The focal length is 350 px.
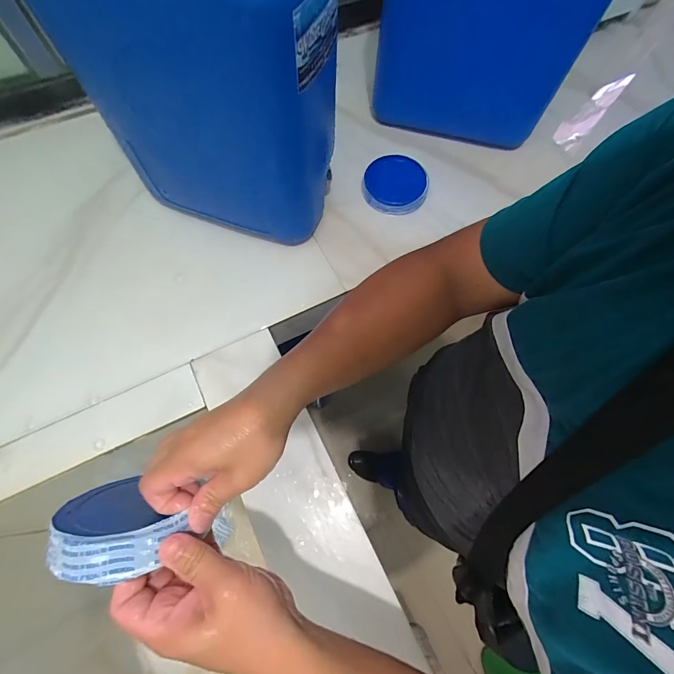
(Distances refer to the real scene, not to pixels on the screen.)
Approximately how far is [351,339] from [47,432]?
0.47 metres

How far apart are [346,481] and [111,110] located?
3.983 ft

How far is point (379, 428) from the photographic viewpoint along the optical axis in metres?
1.38

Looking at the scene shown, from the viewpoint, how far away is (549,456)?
10.31 inches

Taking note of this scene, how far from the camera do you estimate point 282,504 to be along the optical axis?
1.548ft

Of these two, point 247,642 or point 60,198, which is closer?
point 247,642

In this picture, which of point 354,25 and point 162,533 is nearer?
point 162,533

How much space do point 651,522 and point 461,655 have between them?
1.27m

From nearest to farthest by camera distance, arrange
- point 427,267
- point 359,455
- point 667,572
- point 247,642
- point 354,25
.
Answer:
point 667,572, point 247,642, point 427,267, point 354,25, point 359,455

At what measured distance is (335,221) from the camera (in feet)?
2.12

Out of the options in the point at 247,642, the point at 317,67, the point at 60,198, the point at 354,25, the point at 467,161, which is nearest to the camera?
the point at 247,642

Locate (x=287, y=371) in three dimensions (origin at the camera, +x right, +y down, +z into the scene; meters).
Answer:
(-0.042, 0.029, 0.294)

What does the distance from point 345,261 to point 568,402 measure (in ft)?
1.48

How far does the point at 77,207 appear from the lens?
0.59 meters

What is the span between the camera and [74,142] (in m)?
0.63

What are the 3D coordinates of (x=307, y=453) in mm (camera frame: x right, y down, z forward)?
(-43, 169, 504)

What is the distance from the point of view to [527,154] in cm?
70.1

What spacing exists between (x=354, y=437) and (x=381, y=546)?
0.39m

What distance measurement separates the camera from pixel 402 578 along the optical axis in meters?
1.19

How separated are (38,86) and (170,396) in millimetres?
658

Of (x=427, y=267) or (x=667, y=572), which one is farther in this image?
(x=427, y=267)

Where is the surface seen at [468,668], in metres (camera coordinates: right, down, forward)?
(0.397, 0.997, 1.043)

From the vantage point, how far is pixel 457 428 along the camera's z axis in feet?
1.22
